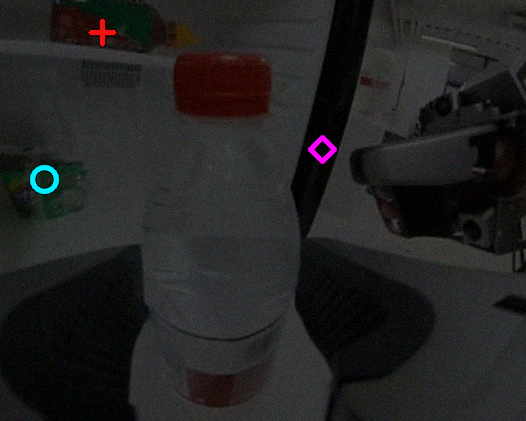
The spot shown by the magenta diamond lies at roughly 14 in from the camera.
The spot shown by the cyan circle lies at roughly 8 in from the camera.
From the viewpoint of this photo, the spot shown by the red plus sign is 6 in away.
